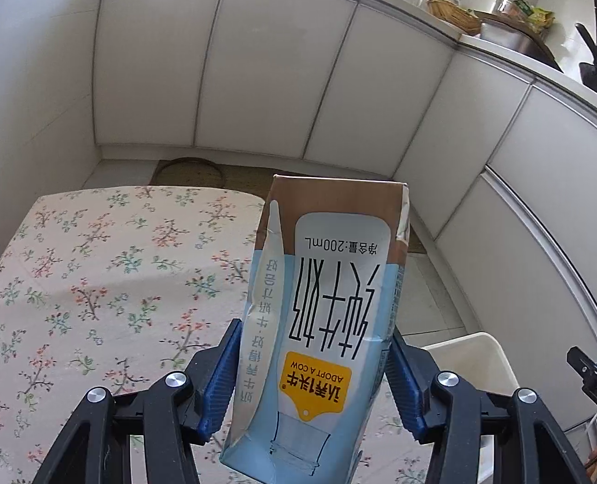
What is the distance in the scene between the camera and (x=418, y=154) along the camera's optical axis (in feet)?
3.225

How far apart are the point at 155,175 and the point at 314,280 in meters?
0.981

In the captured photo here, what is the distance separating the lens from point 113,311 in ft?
0.916

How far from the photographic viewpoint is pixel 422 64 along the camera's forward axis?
0.791m

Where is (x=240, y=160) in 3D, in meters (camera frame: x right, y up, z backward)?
(-0.219, 0.306, -1.018)

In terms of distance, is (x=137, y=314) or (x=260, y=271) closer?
(x=260, y=271)

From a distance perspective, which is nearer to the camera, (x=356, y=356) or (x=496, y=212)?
(x=356, y=356)

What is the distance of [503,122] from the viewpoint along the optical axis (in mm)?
596

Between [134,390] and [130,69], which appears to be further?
[130,69]

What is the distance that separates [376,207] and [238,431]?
9.5 centimetres

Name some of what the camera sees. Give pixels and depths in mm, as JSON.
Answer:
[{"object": "white trash bin", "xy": [489, 369], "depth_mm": 387}, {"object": "floral tablecloth", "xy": [84, 286], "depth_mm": 278}]

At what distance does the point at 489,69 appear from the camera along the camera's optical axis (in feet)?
2.007

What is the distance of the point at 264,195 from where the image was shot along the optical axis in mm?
960

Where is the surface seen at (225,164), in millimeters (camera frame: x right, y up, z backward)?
(-278, 293, -1024)

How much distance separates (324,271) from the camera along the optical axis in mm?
93

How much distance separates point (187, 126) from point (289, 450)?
98.6cm

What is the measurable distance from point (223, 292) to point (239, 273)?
3.5 centimetres

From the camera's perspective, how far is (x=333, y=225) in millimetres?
94
